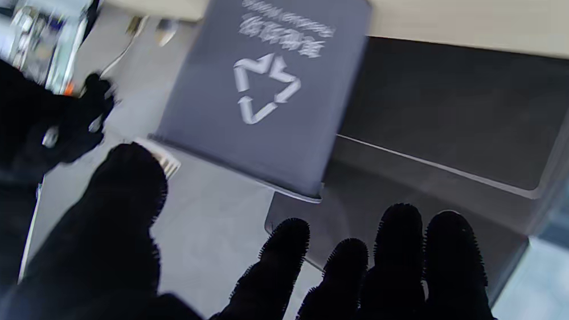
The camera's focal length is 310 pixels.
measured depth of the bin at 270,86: 0.372 metres
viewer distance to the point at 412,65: 0.491 metres
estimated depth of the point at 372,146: 0.503 metres
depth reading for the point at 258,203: 0.601 metres
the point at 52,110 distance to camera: 0.243 metres
